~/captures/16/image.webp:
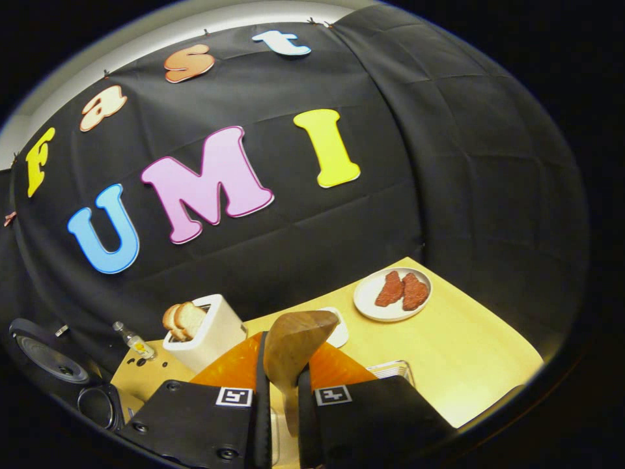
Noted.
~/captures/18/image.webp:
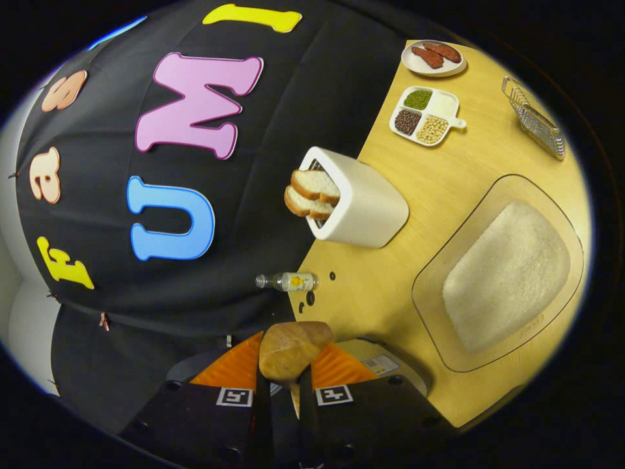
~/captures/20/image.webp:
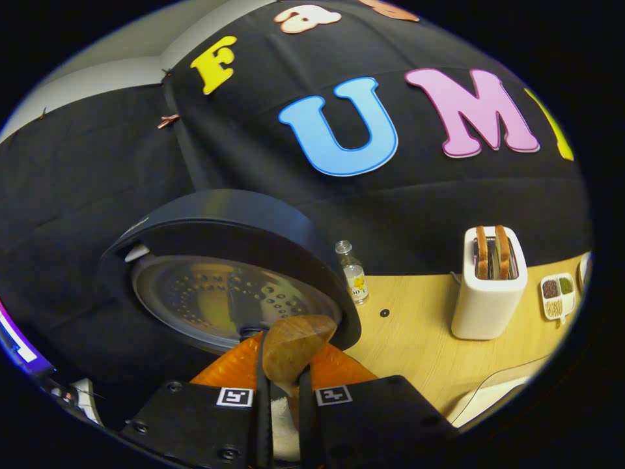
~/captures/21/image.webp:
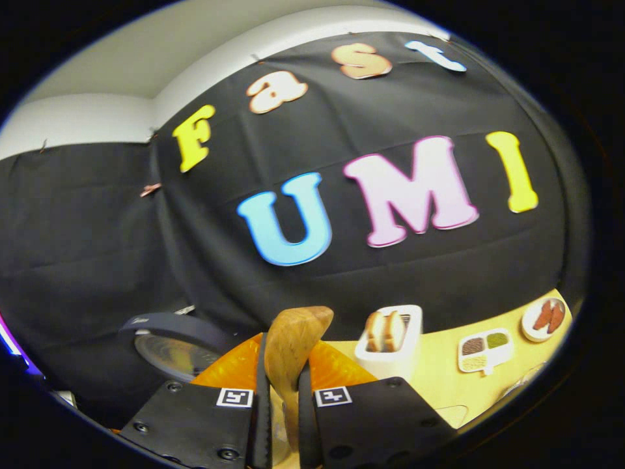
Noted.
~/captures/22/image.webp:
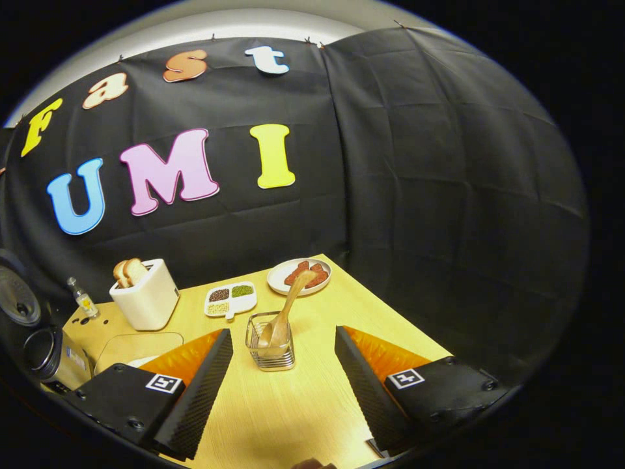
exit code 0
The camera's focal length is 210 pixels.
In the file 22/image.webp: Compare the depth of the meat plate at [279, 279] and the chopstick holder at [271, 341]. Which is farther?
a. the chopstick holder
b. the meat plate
b

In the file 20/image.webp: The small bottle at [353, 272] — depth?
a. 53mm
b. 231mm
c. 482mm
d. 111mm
c

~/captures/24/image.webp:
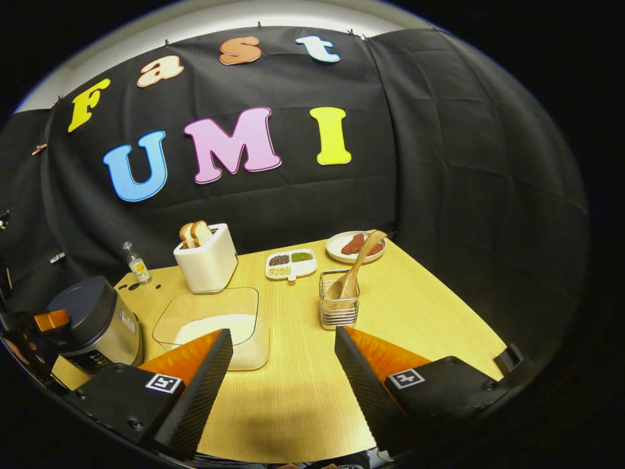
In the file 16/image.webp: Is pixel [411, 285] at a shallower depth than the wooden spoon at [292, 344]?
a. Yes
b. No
b

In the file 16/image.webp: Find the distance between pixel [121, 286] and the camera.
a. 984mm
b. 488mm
b

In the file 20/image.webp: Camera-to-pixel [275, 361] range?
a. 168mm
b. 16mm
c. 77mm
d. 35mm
c

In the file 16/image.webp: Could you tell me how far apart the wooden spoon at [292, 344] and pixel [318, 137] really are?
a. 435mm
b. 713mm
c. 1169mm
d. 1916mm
b

